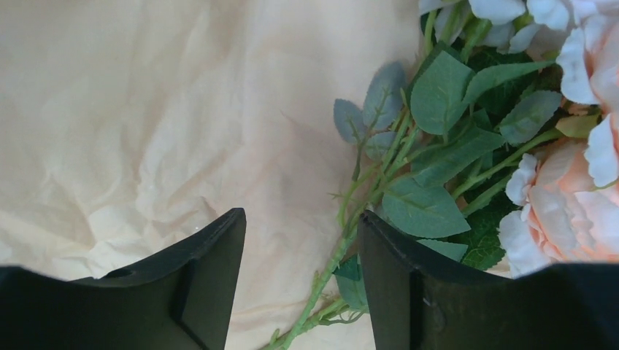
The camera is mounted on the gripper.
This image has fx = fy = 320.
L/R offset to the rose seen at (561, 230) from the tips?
right by 10.4 cm
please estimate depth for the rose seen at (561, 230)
12.3 cm
